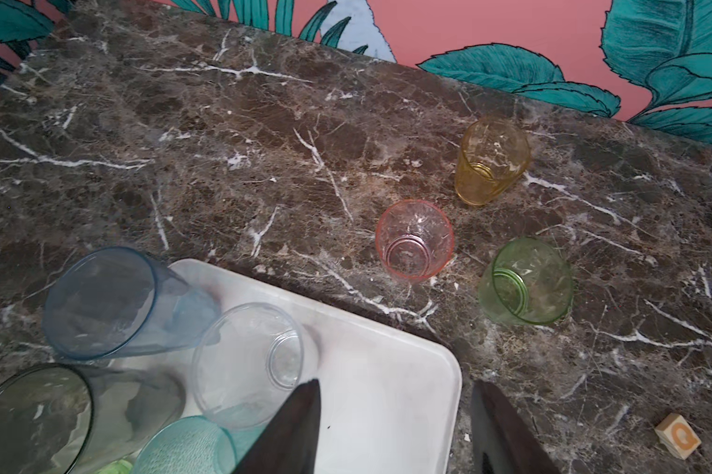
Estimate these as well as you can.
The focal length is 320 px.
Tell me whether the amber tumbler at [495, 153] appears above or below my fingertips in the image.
above
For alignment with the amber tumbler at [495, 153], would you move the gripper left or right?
right
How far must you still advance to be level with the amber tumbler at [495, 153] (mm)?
343
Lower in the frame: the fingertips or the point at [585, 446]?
the point at [585, 446]
